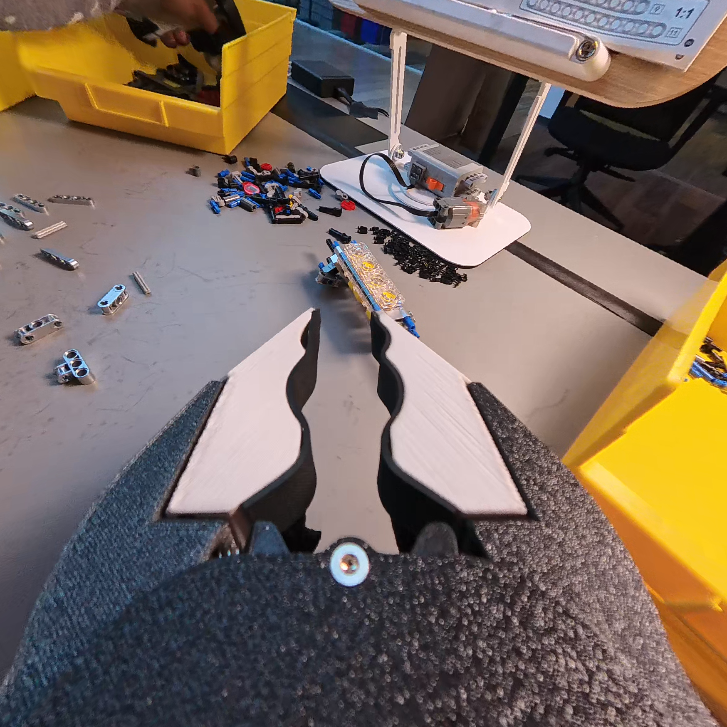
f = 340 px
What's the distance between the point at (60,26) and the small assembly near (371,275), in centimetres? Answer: About 41.6cm apart.
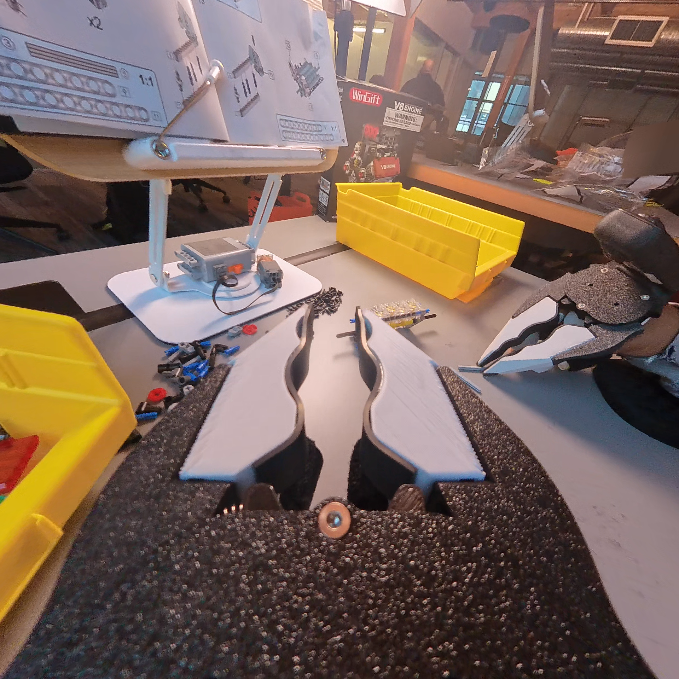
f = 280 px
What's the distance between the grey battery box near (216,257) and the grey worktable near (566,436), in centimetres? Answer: About 41.8cm apart.
